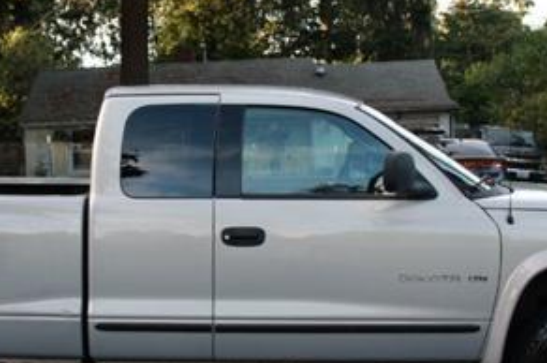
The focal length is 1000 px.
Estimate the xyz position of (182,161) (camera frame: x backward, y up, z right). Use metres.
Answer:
(-5.28, 0.10, -0.48)

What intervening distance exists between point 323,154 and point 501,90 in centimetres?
4531

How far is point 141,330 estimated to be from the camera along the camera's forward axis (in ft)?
16.9

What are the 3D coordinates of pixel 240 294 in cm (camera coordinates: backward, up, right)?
(-514, -58, -17)

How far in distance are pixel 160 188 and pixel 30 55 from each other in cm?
4939

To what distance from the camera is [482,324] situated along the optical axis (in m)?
5.23

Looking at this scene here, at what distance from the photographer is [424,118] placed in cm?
4011

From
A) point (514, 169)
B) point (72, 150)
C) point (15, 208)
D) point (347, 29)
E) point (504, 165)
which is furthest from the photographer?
point (347, 29)

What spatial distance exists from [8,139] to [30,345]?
4732cm

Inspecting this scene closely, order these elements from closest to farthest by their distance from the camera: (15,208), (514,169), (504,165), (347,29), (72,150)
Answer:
1. (15,208)
2. (504,165)
3. (514,169)
4. (72,150)
5. (347,29)

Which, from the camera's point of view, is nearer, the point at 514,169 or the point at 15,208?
the point at 15,208

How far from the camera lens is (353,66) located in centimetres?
4296

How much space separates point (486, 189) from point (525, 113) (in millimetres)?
30856

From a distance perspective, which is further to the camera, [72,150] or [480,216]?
[72,150]

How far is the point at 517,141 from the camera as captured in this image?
31076 mm

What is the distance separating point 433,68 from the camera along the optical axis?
4215 centimetres

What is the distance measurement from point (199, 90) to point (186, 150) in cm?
36

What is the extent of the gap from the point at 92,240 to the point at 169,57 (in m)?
41.5

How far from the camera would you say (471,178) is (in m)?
5.54

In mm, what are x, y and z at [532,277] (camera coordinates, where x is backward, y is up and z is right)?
(-5232, -493, 1317)

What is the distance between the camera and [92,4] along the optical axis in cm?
3935

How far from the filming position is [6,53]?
52.1m

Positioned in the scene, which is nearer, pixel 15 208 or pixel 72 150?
pixel 15 208
